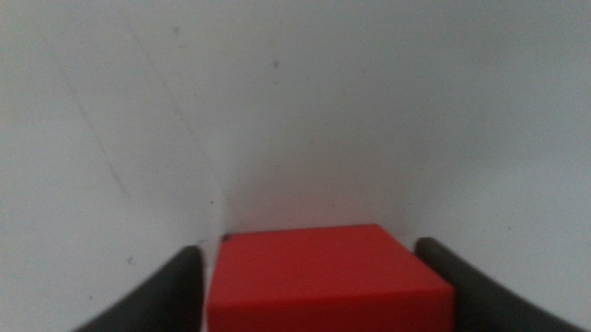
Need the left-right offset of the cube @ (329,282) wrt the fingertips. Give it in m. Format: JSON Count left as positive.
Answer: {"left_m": -0.004}
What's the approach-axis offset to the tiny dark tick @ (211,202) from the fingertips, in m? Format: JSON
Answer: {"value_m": 0.018}
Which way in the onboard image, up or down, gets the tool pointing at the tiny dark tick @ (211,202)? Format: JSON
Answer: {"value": "up"}
